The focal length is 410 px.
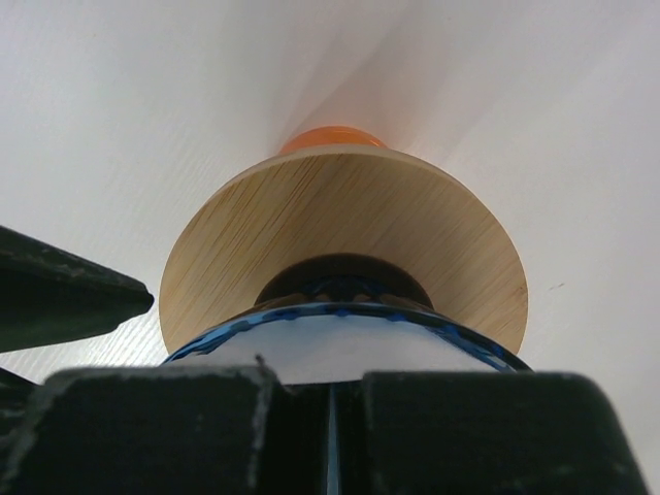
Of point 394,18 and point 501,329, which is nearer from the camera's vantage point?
point 501,329

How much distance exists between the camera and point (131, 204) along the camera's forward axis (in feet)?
0.86

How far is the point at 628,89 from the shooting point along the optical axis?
23.7 centimetres

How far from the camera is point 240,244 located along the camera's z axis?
13.1 centimetres

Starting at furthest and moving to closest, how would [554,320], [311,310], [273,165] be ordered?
1. [554,320]
2. [273,165]
3. [311,310]

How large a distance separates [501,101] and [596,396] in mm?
242

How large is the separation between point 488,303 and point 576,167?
0.17m

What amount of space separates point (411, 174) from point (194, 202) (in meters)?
0.18

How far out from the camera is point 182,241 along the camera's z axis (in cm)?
13.2

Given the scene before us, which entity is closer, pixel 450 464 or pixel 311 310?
pixel 450 464

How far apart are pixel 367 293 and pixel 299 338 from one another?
38mm

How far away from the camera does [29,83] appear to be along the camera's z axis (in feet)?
0.76

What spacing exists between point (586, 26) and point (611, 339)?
0.23 meters

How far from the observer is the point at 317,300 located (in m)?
0.10

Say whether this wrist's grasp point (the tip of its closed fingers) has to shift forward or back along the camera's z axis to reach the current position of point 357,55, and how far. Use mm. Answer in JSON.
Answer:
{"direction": "forward", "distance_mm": 79}

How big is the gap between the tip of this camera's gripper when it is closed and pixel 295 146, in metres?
0.12

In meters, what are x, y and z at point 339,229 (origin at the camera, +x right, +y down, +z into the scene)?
(0.002, -0.007, 0.127)

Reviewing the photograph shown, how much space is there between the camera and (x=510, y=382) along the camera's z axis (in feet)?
0.11

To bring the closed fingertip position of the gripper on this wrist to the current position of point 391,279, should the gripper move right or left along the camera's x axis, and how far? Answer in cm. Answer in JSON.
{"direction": "right", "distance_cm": 1.9}

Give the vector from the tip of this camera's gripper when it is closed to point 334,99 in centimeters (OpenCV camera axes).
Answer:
(0.1, -10.6, 8.8)

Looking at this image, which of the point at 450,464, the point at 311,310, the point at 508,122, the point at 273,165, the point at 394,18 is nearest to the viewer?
the point at 450,464

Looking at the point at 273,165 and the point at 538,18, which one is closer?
the point at 273,165

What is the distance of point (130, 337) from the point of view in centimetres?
30.8

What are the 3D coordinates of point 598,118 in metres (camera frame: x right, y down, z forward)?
(0.161, -0.081, 0.243)

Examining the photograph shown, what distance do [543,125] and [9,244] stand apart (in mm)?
266

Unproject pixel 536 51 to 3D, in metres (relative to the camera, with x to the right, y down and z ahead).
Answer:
(0.115, -0.114, 0.228)

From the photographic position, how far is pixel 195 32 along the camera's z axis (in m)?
0.22
